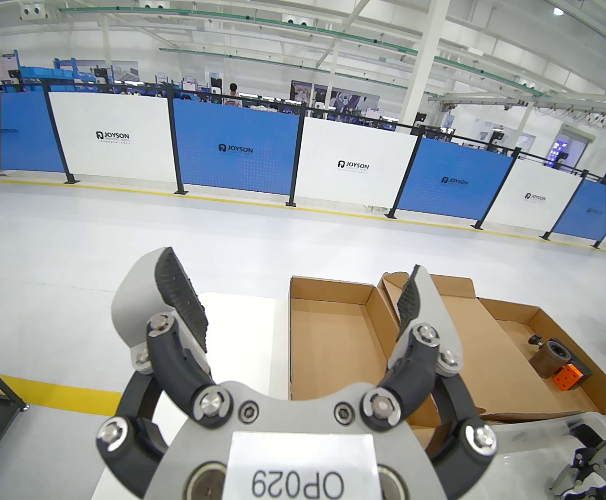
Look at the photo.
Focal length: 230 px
Which is the more faraway one, point x=160, y=191 or point x=53, y=310?
=> Point x=160, y=191.
Which is the more faraway one, point x=158, y=94 or point x=212, y=250?
=> Point x=158, y=94.
Which is the more faraway one, point x=156, y=219 or point x=343, y=180?
=> Point x=343, y=180.
Range to point x=220, y=202? Round it.
=> About 265 centimeters.
